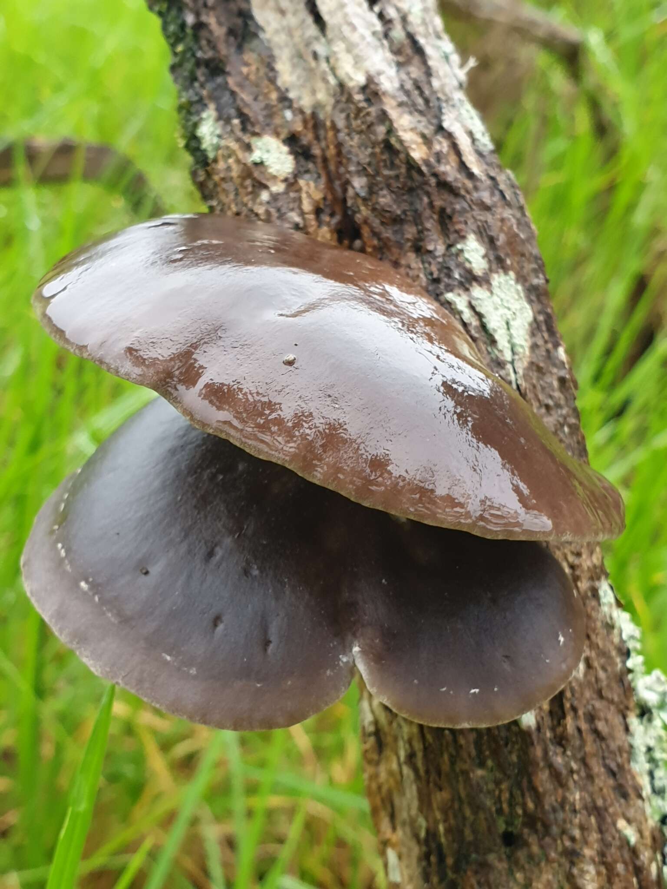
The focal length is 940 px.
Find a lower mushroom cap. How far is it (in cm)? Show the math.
Location: (285, 590)
Edges: (32, 532), (579, 657)
Span in the image = sqrt((579 - 32)**2 + (657 - 532)**2) = 561 px
Physical span ~ 9.1 cm
Distance = focal length * physical span / span in the image = 940 * 9.1 / 561 = 15.2 cm
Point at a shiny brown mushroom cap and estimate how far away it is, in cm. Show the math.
Location: (323, 375)
Edges: (69, 255), (621, 517)
Span in the image = sqrt((621 - 69)**2 + (517 - 255)**2) = 611 px
Physical span ~ 8.4 cm
Distance = focal length * physical span / span in the image = 940 * 8.4 / 611 = 12.9 cm
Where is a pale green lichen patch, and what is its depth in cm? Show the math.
Location: (506, 318)
Edges: (493, 274), (520, 383)
Span in the image = sqrt((520 - 493)**2 + (383 - 274)**2) = 112 px
Physical span ~ 2.1 cm
Distance = focal length * physical span / span in the image = 940 * 2.1 / 112 = 17.6 cm
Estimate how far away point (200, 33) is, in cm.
18.7
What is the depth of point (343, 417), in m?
0.124
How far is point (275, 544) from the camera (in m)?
0.152
